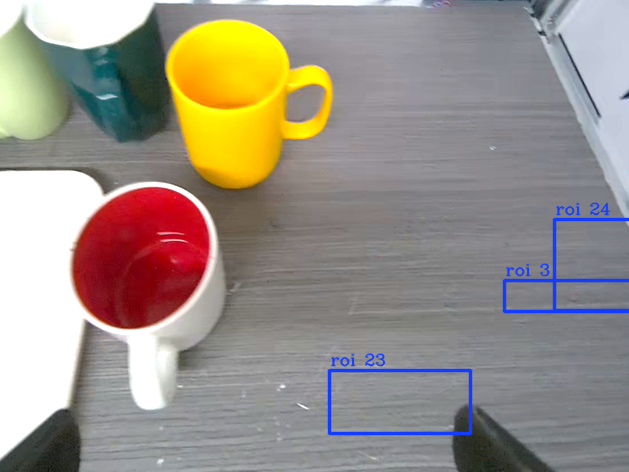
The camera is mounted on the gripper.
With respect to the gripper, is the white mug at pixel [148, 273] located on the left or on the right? left
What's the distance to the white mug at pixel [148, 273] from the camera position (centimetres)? 28.1 centimetres
